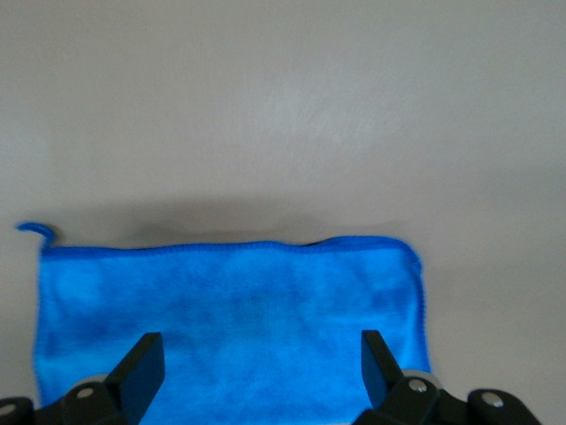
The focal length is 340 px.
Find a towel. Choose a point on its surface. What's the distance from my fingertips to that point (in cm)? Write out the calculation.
Where the fingertips would meet: at (262, 338), depth ≈ 16.4 cm
Towel: at (262, 320), depth ≈ 24.9 cm
Forward = object depth − fingertip depth = 24.9 − 16.4 = 8.5 cm
Right of the fingertips ≈ -0.6 cm
Down from the fingertips ≈ 1.8 cm
Straight-line distance = √(forward² + right² + down²) = √(8.5² + (-0.6)² + 1.8²) = 8.7 cm
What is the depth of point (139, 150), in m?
0.233
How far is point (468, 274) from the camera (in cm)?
25.5
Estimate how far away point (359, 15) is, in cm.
22.7
